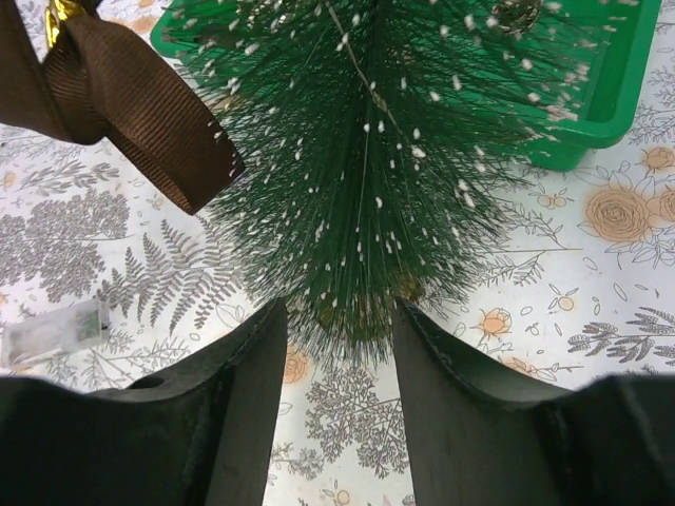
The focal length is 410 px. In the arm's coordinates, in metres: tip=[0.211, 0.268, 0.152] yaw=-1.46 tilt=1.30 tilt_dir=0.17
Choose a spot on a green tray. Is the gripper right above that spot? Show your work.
Green tray: pixel (610, 94)
Spot straight below the gripper: (386, 370)
Error right in the picture ≈ 0.163 m
Error up in the picture ≈ 0.165 m
Picture right, in the arm's axes = (cos(yaw), sin(yaw)) = (cos(-1.46), sin(-1.46)) = (0.111, -0.994)
Picture up, in the arm's axes = (-sin(yaw), cos(yaw)) = (0.994, 0.111)
Move = error right × picture right + error up × picture up = 0.163 × (0.111, -0.994) + 0.165 × (0.994, 0.111) = (0.182, -0.144) m
Target = tip + move = (0.211, 0.268) + (0.182, -0.144) = (0.393, 0.124) m
Distance to move = √(0.182² + (-0.144)²) = 0.232 m
Lined up (within 0.02 m)? 0.232 ≥ 0.02, so no
